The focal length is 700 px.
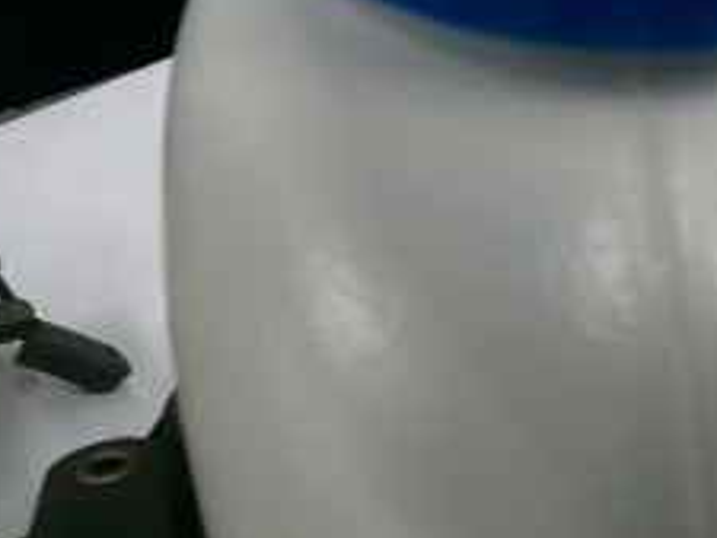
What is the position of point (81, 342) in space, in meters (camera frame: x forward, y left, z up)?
(0.285, 0.110, -0.030)

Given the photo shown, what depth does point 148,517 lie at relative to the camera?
67mm

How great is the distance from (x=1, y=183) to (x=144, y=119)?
0.277 ft

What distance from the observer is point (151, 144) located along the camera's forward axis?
40.8 cm

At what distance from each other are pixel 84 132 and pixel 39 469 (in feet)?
0.69

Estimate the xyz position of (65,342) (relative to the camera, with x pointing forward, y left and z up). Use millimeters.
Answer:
(282, 114, -29)

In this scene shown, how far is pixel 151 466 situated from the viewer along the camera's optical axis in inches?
2.96

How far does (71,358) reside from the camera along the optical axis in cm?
28.4

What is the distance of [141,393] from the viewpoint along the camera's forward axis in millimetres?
303

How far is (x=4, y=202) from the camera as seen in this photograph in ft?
1.27

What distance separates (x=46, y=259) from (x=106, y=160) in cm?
7.2

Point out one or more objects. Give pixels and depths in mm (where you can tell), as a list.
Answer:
- worktop (65, 167): 402 mm
- white bottle (613, 358)

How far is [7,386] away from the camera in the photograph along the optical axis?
0.31 metres

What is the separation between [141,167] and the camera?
15.58 inches
